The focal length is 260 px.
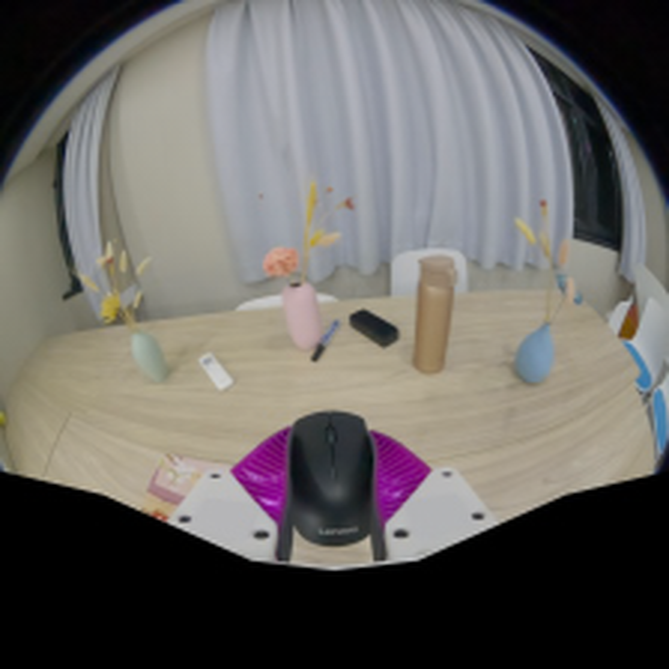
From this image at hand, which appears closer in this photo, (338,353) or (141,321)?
(338,353)

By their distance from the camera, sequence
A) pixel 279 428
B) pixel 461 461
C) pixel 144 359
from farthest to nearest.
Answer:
1. pixel 144 359
2. pixel 279 428
3. pixel 461 461

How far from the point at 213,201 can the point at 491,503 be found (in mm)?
1284

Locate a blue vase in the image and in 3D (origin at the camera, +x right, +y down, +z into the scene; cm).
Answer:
(536, 353), at (36.1, 3.7, 36.4)

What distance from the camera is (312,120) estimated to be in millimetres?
725

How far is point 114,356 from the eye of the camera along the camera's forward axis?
2.067 feet

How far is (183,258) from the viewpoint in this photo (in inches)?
42.29

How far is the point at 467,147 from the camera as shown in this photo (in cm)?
76.6

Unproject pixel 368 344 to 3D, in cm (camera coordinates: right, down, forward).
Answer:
(7.4, 2.5, 56.9)

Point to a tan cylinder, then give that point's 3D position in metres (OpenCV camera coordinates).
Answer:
[434,315], at (0.162, -0.030, 0.403)

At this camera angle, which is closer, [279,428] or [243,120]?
[279,428]

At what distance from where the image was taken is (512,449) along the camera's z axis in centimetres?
30.8

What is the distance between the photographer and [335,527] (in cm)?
9.1

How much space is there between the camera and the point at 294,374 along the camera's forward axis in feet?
1.691

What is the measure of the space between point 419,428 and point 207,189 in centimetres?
115.1

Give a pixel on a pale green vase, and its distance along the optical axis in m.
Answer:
[147,356], 0.464 m

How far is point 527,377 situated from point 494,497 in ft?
0.792

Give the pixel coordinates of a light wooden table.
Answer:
(270, 410)

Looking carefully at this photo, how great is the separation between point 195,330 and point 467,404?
728 millimetres

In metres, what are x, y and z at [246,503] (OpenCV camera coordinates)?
(-0.031, 0.060, 0.074)

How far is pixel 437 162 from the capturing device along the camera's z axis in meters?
0.800

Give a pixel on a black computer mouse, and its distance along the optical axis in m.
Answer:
(333,479), 0.099 m
